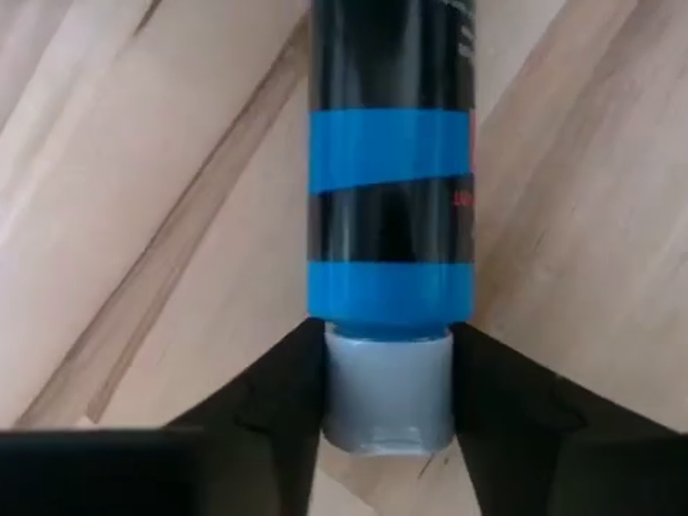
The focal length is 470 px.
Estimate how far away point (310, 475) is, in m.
0.09
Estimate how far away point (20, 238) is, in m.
0.12
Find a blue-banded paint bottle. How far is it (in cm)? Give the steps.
Location: (392, 158)
Opposite edges: (310, 227), (472, 227)
Size in the image = 472 − 310 = 162 px
Actual size ≈ 3.1 cm
Distance from the camera = focal length × actual size ÷ size in the image = 470 × 3.1 ÷ 162 = 9.0 cm
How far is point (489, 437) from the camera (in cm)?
7.9
